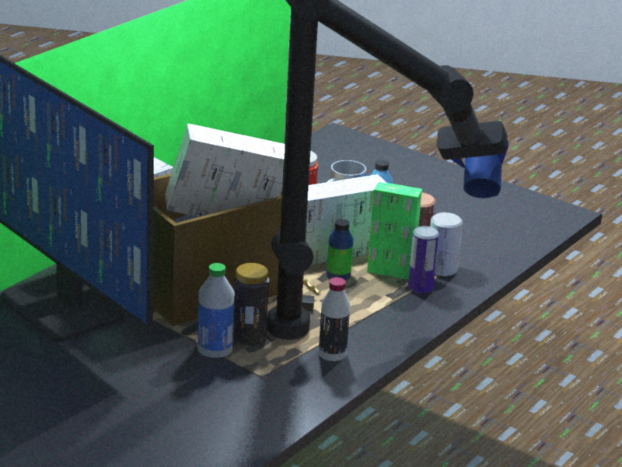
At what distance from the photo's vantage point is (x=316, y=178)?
350.8cm

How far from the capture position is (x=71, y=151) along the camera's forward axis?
2836 millimetres

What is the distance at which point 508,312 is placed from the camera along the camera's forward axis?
4347mm

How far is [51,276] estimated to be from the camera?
312.5 centimetres

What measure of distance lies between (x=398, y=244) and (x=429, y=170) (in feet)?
1.831

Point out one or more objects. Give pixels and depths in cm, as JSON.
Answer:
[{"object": "can", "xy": [447, 243], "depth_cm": 318.5}]

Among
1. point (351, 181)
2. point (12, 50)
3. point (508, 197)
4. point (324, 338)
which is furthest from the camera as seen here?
point (12, 50)

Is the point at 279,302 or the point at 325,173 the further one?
the point at 325,173

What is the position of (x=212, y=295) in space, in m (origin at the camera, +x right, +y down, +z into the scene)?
(-0.182, 0.115, 2.845)

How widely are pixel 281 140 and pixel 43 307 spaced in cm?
118.9

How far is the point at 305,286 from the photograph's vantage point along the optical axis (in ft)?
10.365

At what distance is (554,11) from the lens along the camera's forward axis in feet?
19.207

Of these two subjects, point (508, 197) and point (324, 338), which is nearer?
point (324, 338)

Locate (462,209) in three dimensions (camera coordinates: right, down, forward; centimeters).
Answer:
(34.6, -5.4, 351.7)

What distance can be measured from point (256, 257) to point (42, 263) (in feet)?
2.001

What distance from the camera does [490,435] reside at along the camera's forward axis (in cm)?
380.7

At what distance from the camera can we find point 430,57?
6.003 metres

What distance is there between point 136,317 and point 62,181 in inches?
11.82
